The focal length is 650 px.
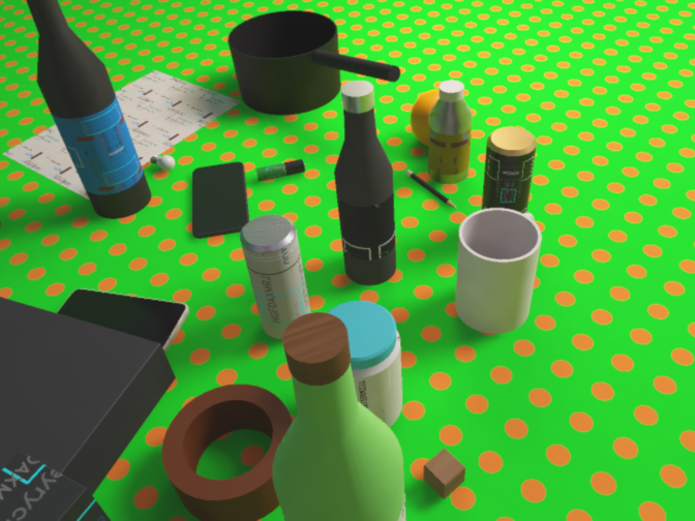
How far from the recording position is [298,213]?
841mm

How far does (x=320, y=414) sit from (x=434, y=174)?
23.29 inches

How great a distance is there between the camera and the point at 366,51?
3.791 ft

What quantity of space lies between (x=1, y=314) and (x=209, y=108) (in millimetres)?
499

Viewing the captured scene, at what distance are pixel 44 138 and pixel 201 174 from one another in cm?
29.5

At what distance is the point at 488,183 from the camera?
2.361ft

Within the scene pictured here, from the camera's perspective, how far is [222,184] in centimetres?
88.4

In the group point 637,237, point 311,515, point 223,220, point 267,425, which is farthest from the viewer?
point 223,220

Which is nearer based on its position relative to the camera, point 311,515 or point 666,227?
point 311,515

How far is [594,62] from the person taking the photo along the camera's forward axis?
1069mm

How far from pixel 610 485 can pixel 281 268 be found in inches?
13.66

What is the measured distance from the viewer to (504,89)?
102.7 centimetres

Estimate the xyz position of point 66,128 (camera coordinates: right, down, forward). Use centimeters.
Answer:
(-32.6, -15.3, 77.0)

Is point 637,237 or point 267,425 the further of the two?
point 637,237

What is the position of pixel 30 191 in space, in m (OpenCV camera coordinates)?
(-0.438, -0.095, 0.920)

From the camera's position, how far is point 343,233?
701 millimetres

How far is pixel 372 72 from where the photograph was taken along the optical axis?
2.851ft

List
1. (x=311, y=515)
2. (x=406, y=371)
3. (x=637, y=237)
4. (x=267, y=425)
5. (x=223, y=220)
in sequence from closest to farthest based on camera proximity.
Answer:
(x=311, y=515) → (x=267, y=425) → (x=406, y=371) → (x=637, y=237) → (x=223, y=220)

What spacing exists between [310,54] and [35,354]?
56.6cm

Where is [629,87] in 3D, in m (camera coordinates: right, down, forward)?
(0.443, -0.272, 1.004)

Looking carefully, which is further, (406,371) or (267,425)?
(406,371)

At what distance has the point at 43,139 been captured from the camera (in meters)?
1.02

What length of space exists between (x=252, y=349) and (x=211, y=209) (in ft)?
0.79
